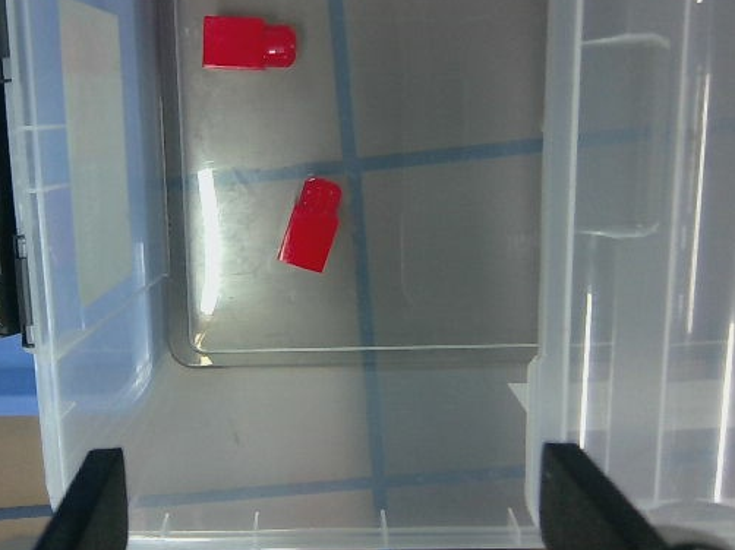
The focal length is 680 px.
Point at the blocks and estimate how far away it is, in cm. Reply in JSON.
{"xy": [312, 224], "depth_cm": 44.0}
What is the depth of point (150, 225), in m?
0.437
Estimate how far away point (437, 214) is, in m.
0.460
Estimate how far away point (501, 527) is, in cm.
31.7
